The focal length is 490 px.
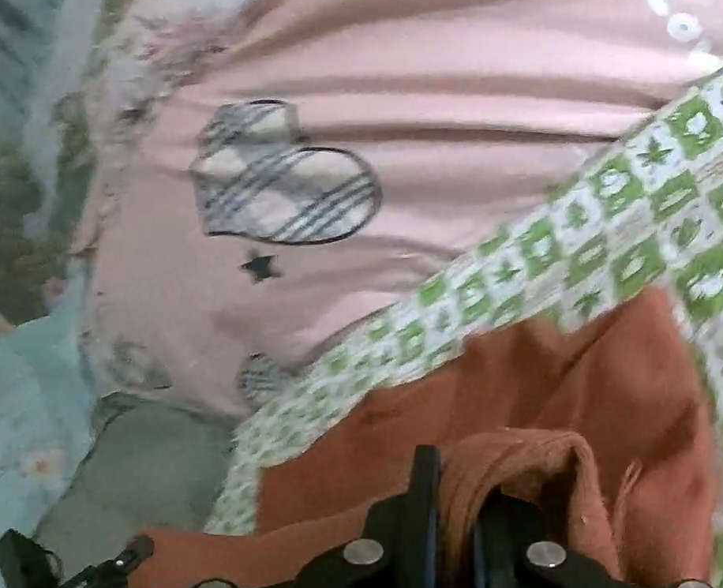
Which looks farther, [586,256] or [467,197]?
[467,197]

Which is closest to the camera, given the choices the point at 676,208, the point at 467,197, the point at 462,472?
the point at 462,472

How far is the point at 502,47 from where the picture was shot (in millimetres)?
341

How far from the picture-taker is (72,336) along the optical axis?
860 millimetres

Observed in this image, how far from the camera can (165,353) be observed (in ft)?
2.279

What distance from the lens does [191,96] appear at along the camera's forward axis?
19.10 inches

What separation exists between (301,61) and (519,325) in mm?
304

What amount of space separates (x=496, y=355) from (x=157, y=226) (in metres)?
0.440

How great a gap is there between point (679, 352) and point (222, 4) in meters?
0.528

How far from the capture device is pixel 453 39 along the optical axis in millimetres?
347

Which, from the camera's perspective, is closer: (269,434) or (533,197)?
(533,197)

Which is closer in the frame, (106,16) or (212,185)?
(212,185)

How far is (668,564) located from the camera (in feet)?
0.429

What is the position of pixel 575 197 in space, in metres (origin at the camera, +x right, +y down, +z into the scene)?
(0.165, -0.079, 0.353)

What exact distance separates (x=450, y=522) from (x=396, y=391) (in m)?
0.336

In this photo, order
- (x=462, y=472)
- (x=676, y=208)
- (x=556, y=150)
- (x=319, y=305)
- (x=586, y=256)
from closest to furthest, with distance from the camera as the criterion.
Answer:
1. (x=462, y=472)
2. (x=676, y=208)
3. (x=586, y=256)
4. (x=556, y=150)
5. (x=319, y=305)

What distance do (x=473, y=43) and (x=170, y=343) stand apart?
556mm

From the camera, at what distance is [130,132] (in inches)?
21.80

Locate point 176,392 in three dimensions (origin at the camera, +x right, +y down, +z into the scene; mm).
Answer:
(-312, 155, 761)

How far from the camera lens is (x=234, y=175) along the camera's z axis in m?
0.480

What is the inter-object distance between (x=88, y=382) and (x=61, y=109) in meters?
0.529

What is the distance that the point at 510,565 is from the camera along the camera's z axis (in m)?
0.073

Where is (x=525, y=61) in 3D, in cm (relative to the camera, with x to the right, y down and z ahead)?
(12.1, -18.8, 34.2)
